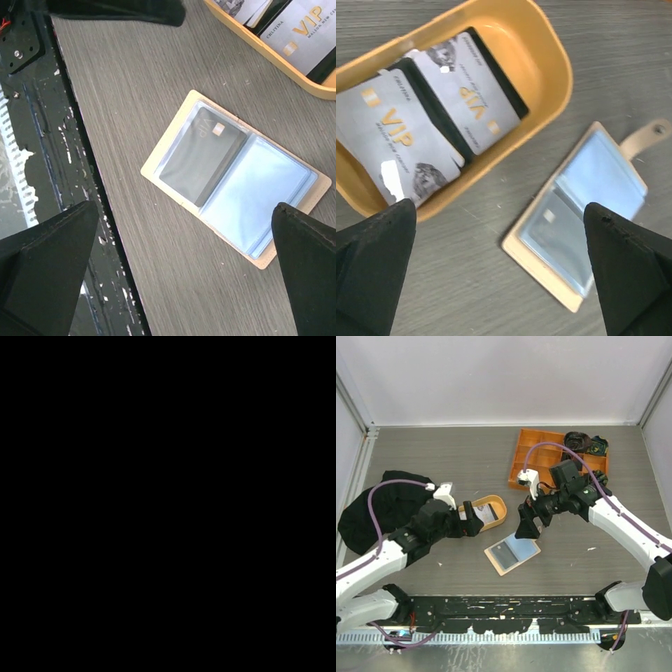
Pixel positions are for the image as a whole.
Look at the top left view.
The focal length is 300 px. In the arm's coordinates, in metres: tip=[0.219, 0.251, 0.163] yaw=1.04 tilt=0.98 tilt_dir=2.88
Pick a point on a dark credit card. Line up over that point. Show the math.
Dark credit card: pixel (203, 150)
Spot straight below the gripper: (241, 198)
Error right in the picture ≈ -0.037 m
Error up in the picture ≈ 0.047 m
Picture right, in the arm's axes = (cos(yaw), sin(yaw)) = (cos(1.04), sin(1.04)) = (0.506, 0.862)
Picture up, in the arm's axes = (-sin(yaw), cos(yaw)) = (-0.862, 0.506)
Move = error right × picture right + error up × picture up = -0.037 × (0.506, 0.862) + 0.047 × (-0.862, 0.506) = (-0.059, -0.008) m
New position = tip + move = (0.219, 0.251) + (-0.059, -0.008) = (0.160, 0.243) m
Distance to move = √((-0.059)² + (-0.008)²) = 0.060 m
Already lined up (within 0.02 m)? 0.060 ≥ 0.02, so no
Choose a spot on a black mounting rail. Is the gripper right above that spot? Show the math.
Black mounting rail: pixel (35, 140)
Spot straight below the gripper: (241, 198)
Error right in the picture ≈ -0.270 m
Error up in the picture ≈ 0.073 m
Picture right, in the arm's axes = (cos(yaw), sin(yaw)) = (cos(1.04), sin(1.04)) = (0.506, 0.862)
Picture up, in the arm's axes = (-sin(yaw), cos(yaw)) = (-0.862, 0.506)
Move = error right × picture right + error up × picture up = -0.270 × (0.506, 0.862) + 0.073 × (-0.862, 0.506) = (-0.200, -0.196) m
New position = tip + move = (0.219, 0.251) + (-0.200, -0.196) = (0.019, 0.055) m
Distance to move = √((-0.200)² + (-0.196)²) = 0.280 m
Lined up (within 0.02 m)? 0.280 ≥ 0.02, so no
